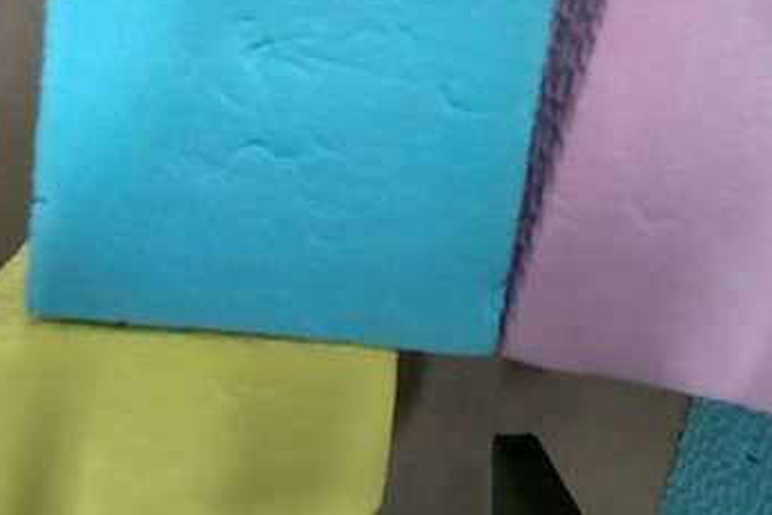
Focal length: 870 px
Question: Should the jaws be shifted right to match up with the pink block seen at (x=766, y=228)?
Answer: Yes

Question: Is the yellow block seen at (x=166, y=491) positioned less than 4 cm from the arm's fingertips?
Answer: No

